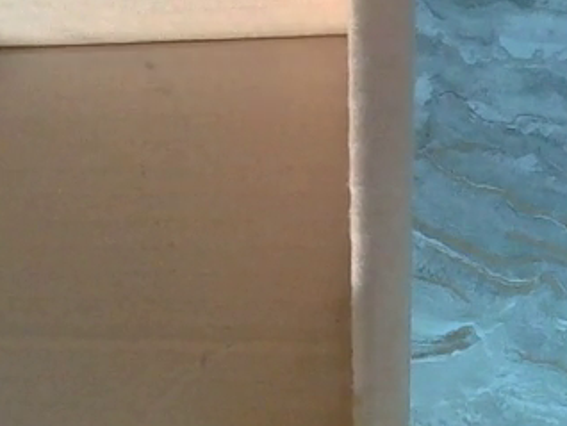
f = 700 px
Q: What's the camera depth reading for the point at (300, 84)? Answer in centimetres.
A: 11.0
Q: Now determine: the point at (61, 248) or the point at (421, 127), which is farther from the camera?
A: point at (421, 127)
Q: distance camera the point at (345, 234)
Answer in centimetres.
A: 10.7
